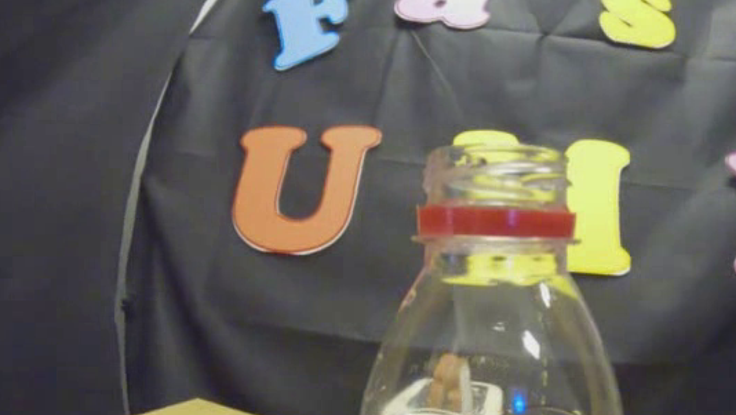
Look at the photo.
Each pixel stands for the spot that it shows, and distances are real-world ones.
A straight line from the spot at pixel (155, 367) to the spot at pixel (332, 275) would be 51.0 centimeters long.
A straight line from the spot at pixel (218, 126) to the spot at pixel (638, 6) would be 104.0 centimeters long.
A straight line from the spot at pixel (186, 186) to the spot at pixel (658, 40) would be 111.6 centimeters long.
